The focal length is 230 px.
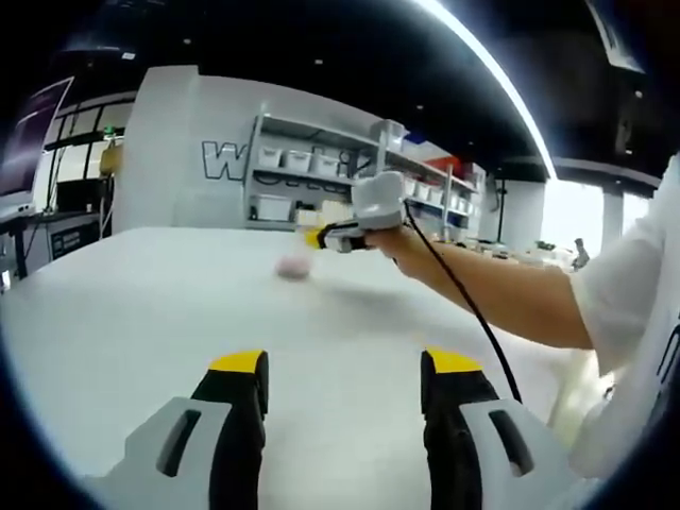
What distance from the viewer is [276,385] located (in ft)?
0.474

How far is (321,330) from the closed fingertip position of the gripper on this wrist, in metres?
0.123

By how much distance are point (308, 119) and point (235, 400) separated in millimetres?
3366

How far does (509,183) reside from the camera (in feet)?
14.631

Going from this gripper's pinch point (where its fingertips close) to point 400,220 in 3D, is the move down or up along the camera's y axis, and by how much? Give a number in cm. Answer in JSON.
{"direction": "up", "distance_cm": 9.6}

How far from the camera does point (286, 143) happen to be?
263.1cm

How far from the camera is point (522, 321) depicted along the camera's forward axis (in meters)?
0.184

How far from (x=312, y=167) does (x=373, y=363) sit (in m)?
2.584

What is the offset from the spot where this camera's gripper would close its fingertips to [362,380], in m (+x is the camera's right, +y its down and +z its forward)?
(0.018, 0.054, 0.040)

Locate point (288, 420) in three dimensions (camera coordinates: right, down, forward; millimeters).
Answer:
(-35, 106, 112)

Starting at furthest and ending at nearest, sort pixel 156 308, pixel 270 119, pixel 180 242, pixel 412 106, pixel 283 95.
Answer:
pixel 412 106, pixel 283 95, pixel 270 119, pixel 180 242, pixel 156 308

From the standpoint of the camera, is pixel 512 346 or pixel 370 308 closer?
pixel 512 346

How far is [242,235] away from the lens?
34.95 inches

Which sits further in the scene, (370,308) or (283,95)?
(283,95)

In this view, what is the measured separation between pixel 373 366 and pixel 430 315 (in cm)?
17.0

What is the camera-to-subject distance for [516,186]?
167.46 inches

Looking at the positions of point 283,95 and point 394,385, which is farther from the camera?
point 283,95

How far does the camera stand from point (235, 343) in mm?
184

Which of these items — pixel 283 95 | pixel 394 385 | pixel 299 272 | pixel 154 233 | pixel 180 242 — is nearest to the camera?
pixel 394 385

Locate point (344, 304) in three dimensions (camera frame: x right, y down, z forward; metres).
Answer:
(0.001, 0.074, 0.329)

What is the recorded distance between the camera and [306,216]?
2.563 metres

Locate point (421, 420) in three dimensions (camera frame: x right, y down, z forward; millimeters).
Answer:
(55, 117, 120)

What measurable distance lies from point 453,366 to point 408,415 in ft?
0.244

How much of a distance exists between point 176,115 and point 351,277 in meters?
2.907

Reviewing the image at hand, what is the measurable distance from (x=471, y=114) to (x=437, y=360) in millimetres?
4331

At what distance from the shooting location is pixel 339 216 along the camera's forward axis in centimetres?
276.5

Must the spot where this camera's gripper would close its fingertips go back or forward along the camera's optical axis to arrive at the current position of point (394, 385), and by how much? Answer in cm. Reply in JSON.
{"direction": "forward", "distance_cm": 3.6}
